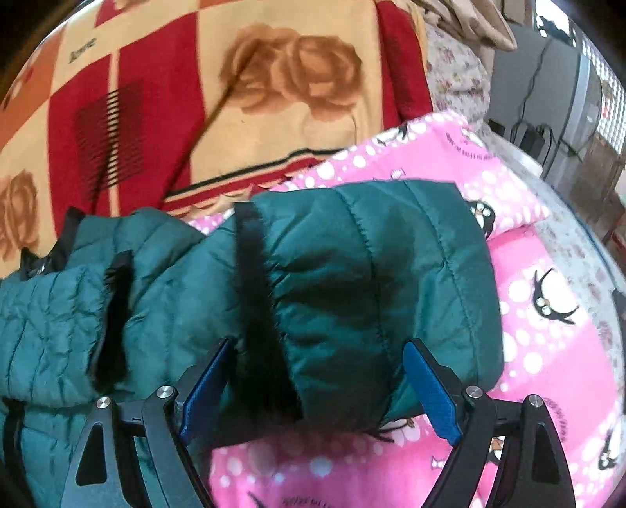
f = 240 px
the point at (119, 195) or the point at (502, 253) farther away:
The point at (119, 195).
the point at (372, 195) distance from lens:
11.1 cm.
estimated depth of the point at (128, 304):
14.0 cm.
the point at (219, 108) camera range:
21.4 cm.
camera range gap the point at (212, 92) over the point at (353, 474):
9.0 cm.
the point at (219, 108) / the point at (353, 474) distance:
35.8 cm.
